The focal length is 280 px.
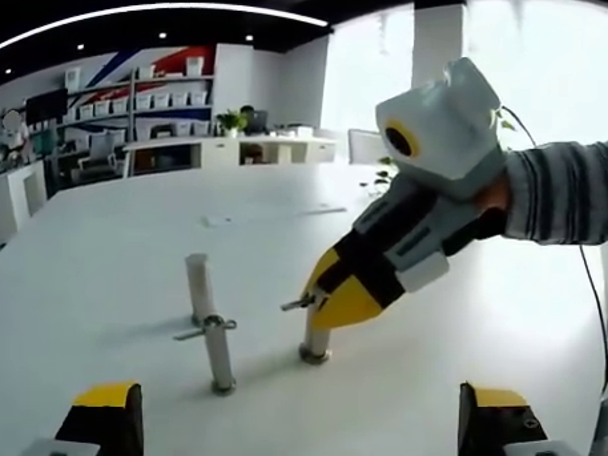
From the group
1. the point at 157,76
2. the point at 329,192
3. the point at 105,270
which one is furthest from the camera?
the point at 157,76

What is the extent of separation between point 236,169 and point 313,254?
2.274 ft

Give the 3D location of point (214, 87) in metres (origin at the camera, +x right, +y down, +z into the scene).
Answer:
(-1.602, -2.672, 4.605)

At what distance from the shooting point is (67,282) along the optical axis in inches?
10.19

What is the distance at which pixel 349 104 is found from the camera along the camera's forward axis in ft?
12.48

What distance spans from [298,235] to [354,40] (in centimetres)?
421.0

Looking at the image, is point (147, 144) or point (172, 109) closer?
point (147, 144)

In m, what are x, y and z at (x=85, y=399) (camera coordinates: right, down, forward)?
(-0.074, 0.055, 0.060)

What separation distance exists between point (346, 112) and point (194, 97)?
8.765ft

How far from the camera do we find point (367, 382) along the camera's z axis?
0.619 ft

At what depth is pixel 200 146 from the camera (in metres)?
2.66

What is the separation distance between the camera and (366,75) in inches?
134.08

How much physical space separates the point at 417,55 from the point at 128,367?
332.9 centimetres

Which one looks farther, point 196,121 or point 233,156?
point 196,121

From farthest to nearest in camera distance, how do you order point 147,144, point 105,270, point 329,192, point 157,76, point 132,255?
1. point 157,76
2. point 147,144
3. point 329,192
4. point 132,255
5. point 105,270

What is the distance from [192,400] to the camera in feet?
0.51

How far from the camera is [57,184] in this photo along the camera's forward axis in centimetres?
320.1

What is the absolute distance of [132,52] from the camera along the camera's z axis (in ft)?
12.48

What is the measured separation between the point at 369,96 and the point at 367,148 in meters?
2.18

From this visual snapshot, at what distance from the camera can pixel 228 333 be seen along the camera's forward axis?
227 mm

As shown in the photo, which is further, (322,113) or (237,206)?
(322,113)

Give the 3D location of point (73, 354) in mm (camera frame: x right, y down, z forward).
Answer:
(-201, 103, 165)

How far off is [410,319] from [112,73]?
5855mm
